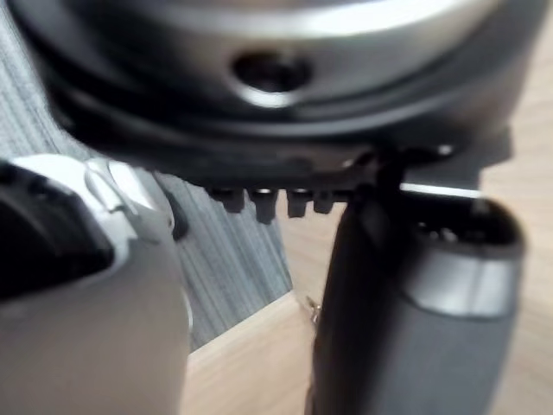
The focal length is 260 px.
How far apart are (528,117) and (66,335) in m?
0.213

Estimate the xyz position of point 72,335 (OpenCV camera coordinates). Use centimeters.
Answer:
(-7.3, 3.7, 8.7)

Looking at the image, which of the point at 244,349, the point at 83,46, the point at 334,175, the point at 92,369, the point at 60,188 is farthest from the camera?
the point at 244,349

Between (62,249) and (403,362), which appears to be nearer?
(403,362)

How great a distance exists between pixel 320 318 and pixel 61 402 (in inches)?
3.31

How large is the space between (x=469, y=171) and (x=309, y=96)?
0.037 m

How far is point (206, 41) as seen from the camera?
0.132 ft

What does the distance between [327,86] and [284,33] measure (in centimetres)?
1.1

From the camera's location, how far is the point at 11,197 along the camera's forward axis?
93 mm

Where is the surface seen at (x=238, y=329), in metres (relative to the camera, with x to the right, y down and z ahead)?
(-0.112, 0.237, 0.586)

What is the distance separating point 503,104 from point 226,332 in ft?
2.072

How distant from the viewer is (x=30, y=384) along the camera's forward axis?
69 mm

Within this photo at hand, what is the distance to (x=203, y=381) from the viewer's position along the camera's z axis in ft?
1.775

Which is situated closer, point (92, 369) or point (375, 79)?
point (375, 79)

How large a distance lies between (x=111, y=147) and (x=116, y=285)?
8.9 cm

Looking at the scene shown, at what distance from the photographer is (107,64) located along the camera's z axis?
0.041 metres

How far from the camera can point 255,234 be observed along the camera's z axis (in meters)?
0.589

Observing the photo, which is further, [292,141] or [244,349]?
[244,349]

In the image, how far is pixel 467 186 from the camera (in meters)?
0.053

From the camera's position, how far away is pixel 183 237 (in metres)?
0.536

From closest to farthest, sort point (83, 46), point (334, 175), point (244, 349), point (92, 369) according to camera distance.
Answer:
1. point (83, 46)
2. point (334, 175)
3. point (92, 369)
4. point (244, 349)

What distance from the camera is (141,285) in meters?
0.136

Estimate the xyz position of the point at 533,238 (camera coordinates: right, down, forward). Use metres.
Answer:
(0.130, 0.006, 0.136)
